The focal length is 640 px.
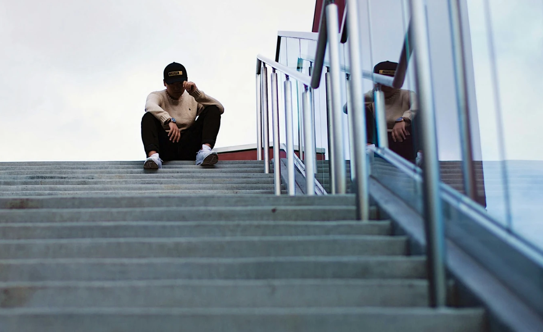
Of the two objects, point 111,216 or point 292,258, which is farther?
point 111,216

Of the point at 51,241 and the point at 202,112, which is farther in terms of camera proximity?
the point at 202,112

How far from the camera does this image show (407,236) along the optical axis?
1.95 metres

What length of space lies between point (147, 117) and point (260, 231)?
2.65m

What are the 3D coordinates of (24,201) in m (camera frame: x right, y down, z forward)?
(-0.89, 0.13, 2.24)

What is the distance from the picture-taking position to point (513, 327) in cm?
140

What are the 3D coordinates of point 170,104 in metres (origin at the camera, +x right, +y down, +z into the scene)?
(-0.77, -0.47, 4.85)

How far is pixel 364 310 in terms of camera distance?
4.90ft

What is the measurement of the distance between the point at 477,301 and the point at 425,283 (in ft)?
0.45

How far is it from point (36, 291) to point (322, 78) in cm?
209

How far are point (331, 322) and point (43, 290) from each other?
71cm

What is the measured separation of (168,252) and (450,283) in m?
0.78

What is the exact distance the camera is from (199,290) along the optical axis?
1.60 meters

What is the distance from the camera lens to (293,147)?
3.28m

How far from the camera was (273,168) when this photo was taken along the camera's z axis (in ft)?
12.7

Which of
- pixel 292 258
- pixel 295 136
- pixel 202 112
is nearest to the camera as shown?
pixel 292 258

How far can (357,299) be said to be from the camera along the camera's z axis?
1.64 m

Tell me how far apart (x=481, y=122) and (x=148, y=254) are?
103 centimetres

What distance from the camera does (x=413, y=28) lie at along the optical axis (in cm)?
167

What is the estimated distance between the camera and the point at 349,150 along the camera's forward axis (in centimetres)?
292

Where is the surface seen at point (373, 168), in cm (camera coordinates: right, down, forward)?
(41, 1, 274)

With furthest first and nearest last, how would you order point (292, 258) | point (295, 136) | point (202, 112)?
point (202, 112) → point (295, 136) → point (292, 258)

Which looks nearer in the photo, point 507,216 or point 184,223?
point 507,216
